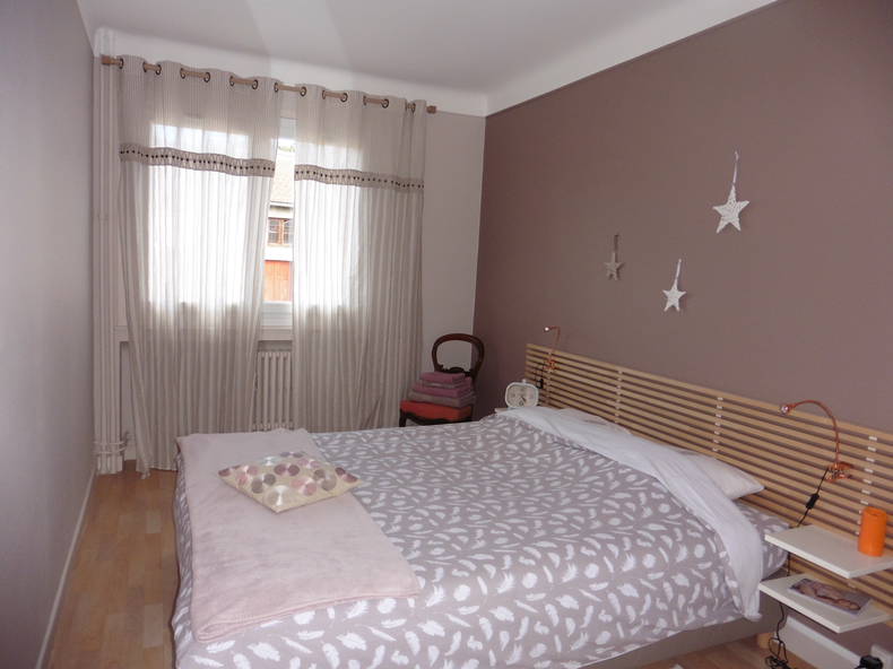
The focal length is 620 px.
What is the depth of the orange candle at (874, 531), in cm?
202.6
